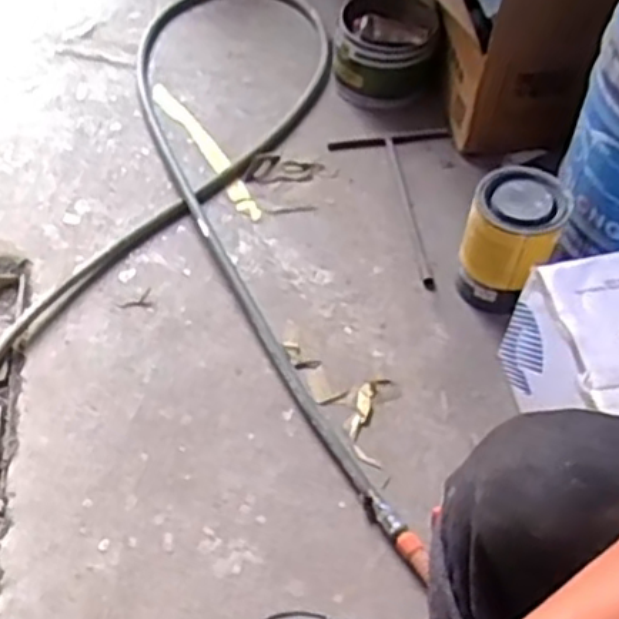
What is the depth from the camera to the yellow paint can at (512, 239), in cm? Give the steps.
Opposite edges: (531, 166), (488, 312)
Actual size across the view ≈ 18.5 cm
Size in pixels = sqrt((531 - 488)^2 + (312 - 166)^2) = 152 px
Focal length ≈ 860 px
Distance = focal length * actual size / size in pixels = 860 * 18.5 / 152 = 104.7 cm
